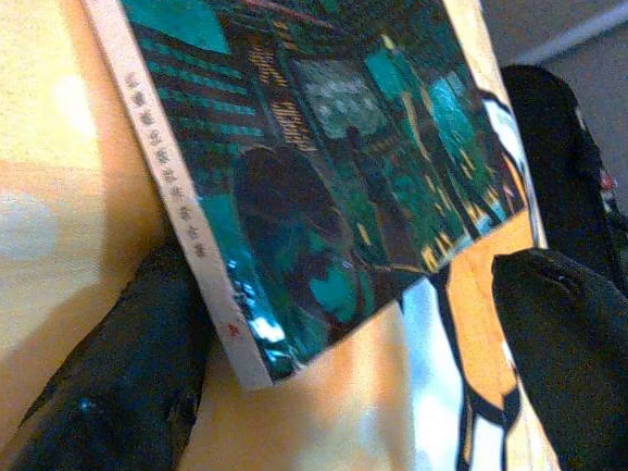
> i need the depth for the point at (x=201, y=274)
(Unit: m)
0.075 m
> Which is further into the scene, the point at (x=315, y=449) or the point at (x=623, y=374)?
The point at (x=315, y=449)
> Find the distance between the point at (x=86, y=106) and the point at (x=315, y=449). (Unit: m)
0.081 m
